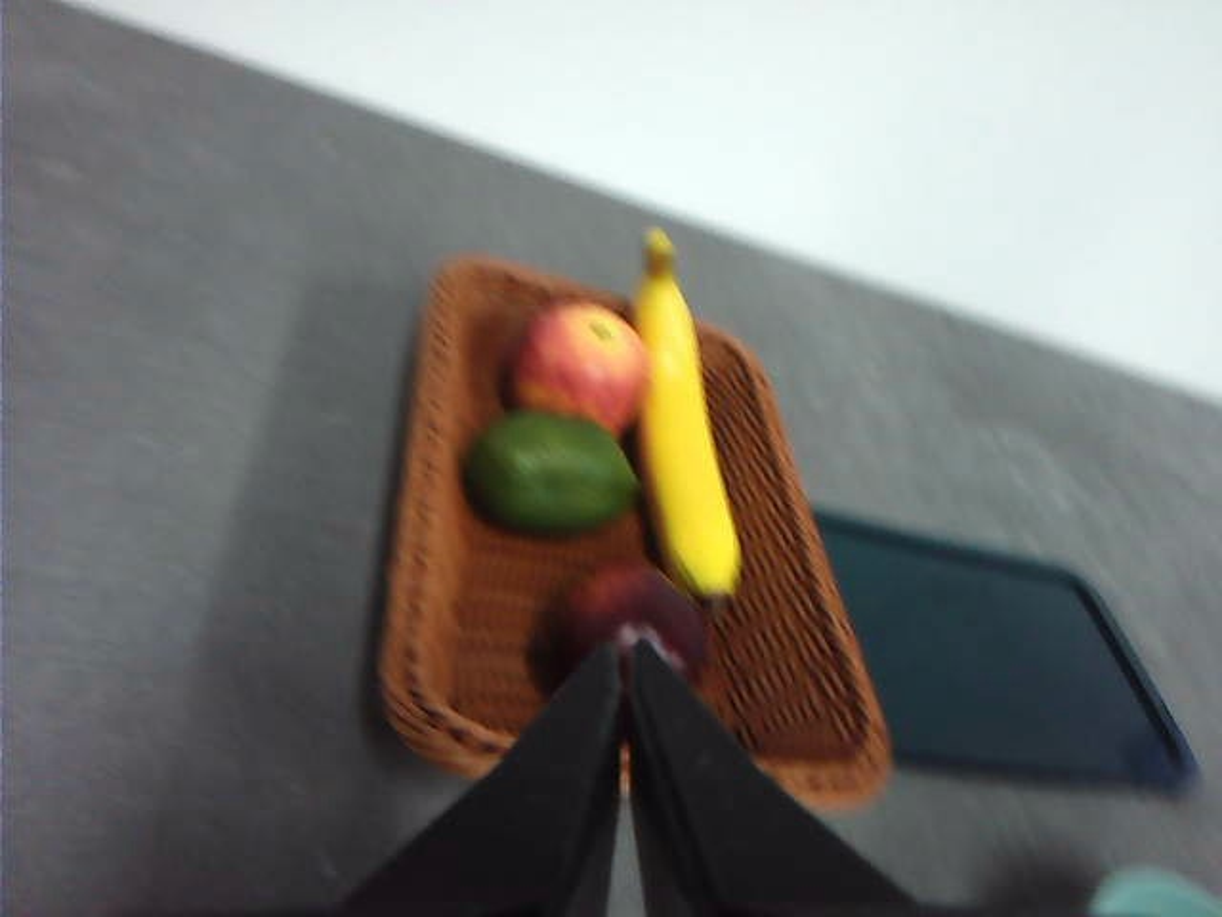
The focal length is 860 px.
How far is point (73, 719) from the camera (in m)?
0.284
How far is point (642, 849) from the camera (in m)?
0.117
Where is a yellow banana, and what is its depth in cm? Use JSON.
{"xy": [686, 438], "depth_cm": 44.3}
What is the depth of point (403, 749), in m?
0.323
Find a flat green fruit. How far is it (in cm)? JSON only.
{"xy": [550, 470], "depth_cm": 37.8}
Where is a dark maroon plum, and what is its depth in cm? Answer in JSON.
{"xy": [636, 612], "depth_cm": 33.2}
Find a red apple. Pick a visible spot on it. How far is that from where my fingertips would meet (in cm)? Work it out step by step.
Where the fingertips would meet: at (632, 668), depth ≈ 12.3 cm
Red apple: at (579, 363), depth ≈ 41.9 cm
Forward = object depth - fingertip depth = 41.9 - 12.3 = 29.6 cm
Right of the fingertips ≈ -2.3 cm
Down from the fingertips ≈ -7.6 cm
Distance = √(forward² + right² + down²) = √(29.6² + (-2.3)² + (-7.6)²) = 30.6 cm
